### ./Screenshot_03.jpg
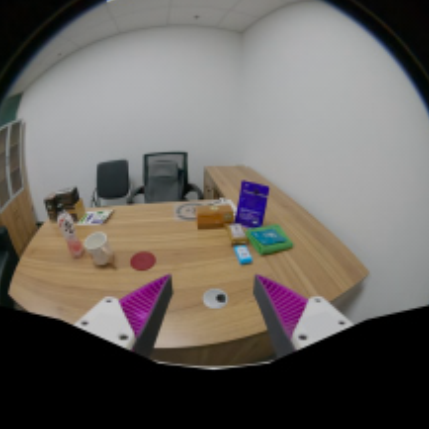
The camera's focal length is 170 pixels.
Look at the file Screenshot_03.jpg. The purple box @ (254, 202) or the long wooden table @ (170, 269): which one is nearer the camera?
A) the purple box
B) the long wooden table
B

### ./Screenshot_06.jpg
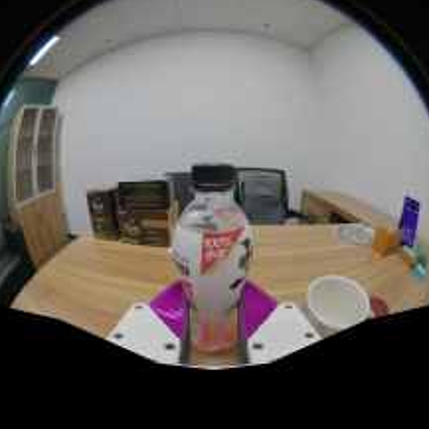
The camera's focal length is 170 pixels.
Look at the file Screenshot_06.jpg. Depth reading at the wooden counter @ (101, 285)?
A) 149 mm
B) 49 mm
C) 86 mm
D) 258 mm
D

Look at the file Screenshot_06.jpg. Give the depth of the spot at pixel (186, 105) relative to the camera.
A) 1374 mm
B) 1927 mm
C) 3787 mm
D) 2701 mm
A

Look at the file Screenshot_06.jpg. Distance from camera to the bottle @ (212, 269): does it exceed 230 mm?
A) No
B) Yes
A

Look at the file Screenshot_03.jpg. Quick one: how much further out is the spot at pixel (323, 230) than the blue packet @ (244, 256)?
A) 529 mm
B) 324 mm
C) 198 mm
C

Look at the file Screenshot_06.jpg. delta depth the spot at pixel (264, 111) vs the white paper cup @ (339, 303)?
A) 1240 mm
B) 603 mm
A

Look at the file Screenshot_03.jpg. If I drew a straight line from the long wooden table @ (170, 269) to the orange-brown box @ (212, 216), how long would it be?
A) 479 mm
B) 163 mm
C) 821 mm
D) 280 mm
D

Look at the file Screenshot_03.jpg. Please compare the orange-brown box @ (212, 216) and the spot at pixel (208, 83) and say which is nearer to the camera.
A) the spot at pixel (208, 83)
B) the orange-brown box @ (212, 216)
B

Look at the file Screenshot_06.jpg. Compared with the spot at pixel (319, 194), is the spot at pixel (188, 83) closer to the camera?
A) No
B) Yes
A

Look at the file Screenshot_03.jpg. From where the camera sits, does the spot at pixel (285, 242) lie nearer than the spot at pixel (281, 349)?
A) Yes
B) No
B

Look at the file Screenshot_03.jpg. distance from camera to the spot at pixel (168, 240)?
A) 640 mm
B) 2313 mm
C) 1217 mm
A

